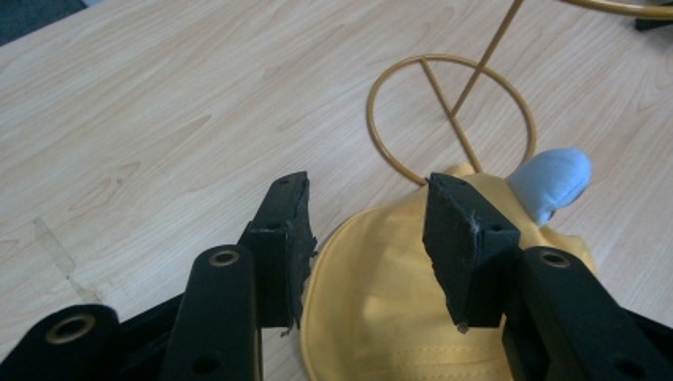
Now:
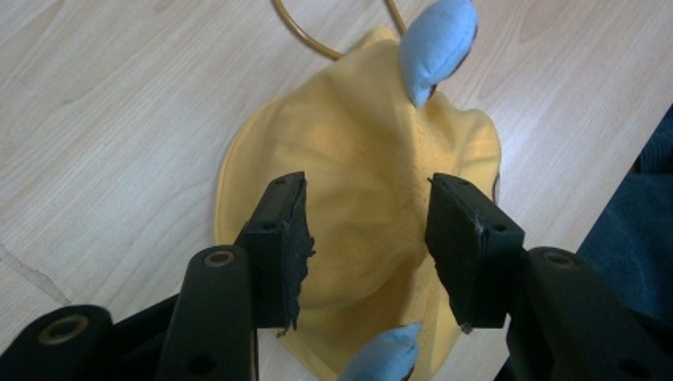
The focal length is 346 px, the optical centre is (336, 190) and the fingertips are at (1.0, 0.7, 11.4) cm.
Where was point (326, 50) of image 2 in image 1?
[413, 175]
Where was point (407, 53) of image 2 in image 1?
[528, 183]
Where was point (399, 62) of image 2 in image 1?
[514, 190]
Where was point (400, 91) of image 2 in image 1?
[521, 212]
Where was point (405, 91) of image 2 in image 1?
[527, 212]
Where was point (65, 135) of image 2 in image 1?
[184, 216]
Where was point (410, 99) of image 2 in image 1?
[533, 219]
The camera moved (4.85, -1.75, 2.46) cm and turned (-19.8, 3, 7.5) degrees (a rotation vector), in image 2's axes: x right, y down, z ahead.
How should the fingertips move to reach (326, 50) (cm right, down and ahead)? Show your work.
In image 1: (413, 175)
Lens distortion: small
Corrected for the turn = (413, 175) rotated by (19.8, -3, -7.5) degrees = (389, 39)
Disparity in x = 389 − 326 = 63 px
Pixels from centre = 389 − 336 = 53 px
Depth = (focal length × move right − pixels from centre × move ahead) ÷ disparity = (346 × 4.85 − 53 × 2.46) ÷ 63 = (1678.1 − 130.38) ÷ 63 = 1547.72 ÷ 63 = 24.6 cm
Right of the camera = (x − centre x) × depth ÷ focal length = (326 − 336) × 24.6 ÷ 346 = -0.7 cm
Down from the camera = (y − centre y) × depth ÷ focal length = (50 − 190) × 24.6 ÷ 346 = -10.0 cm
Offset = (right, down, depth) − fingertips = (-0.7, -10.0, 24.6) − (1.0, 0.7, 11.4) = (-1.7, -10.7, 13.2) cm
Is that point where the fingertips would close? no
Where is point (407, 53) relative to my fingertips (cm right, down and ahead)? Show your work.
In image 1: (528, 183)
Lens distortion: small
Corrected for the turn = (528, 183) rotated by (19.8, -3, -7.5) degrees = (509, 34)
Disparity in x = 509 − 407 = 102 px
Pixels from centre = 509 − 336 = 173 px
Depth = (focal length × move right − pixels from centre × move ahead) ÷ disparity = (346 × 4.85 − 173 × 2.46) ÷ 102 = (1678.1 − 425.58) ÷ 102 = 1252.52 ÷ 102 = 12.3 cm
Right of the camera = (x − centre x) × depth ÷ focal length = (407 − 336) × 12.3 ÷ 346 = 2.5 cm
Down from the camera = (y − centre y) × depth ÷ focal length = (53 − 190) × 12.3 ÷ 346 = -4.9 cm
Offset = (right, down, depth) − fingertips = (2.5, -4.9, 12.3) − (1.0, 0.7, 11.4) = (1.5, -5.6, 0.9) cm
Is that point where the fingertips would close? no
